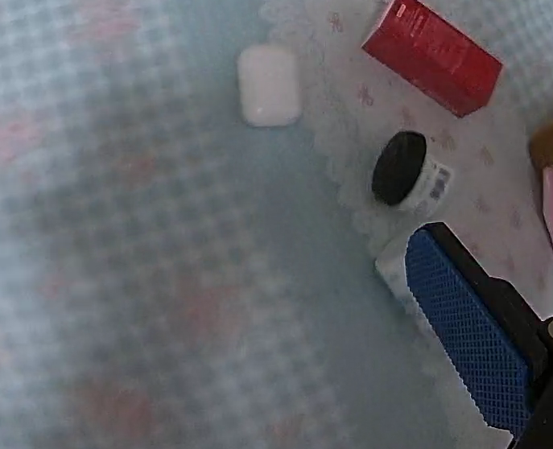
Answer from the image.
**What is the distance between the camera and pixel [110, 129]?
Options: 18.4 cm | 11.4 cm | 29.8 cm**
29.8 cm

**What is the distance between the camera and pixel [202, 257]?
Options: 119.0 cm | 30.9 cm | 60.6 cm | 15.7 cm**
30.9 cm

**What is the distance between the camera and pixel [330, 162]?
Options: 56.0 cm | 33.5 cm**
33.5 cm

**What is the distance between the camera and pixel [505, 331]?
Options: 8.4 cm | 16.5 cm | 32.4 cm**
8.4 cm

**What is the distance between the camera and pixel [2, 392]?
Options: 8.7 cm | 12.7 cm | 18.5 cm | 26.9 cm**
26.9 cm

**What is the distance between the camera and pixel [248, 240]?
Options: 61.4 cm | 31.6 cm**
31.6 cm

